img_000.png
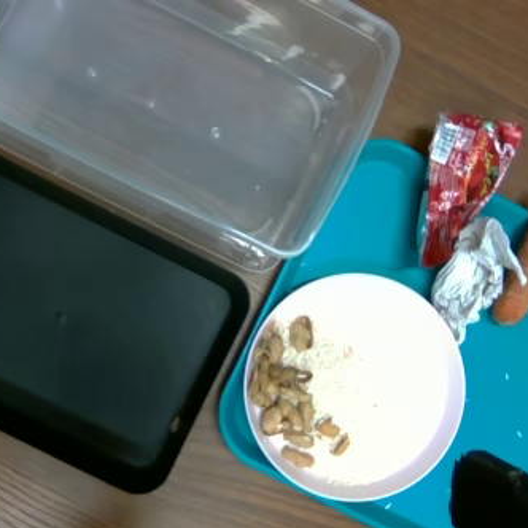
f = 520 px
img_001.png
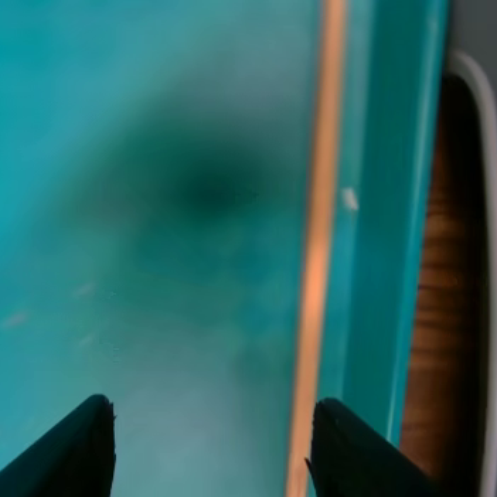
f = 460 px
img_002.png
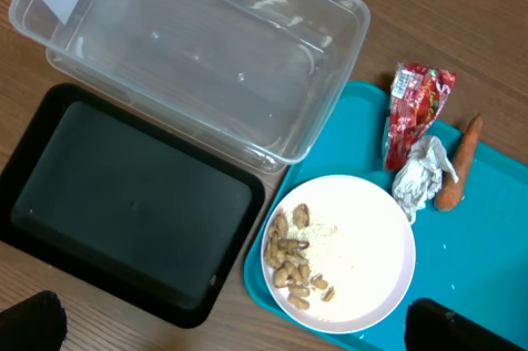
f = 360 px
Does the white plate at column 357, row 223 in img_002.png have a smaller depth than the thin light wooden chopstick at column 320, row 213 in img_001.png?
No.
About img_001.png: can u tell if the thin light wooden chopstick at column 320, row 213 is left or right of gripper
Right.
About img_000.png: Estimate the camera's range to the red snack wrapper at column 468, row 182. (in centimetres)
About 42.6 centimeters.
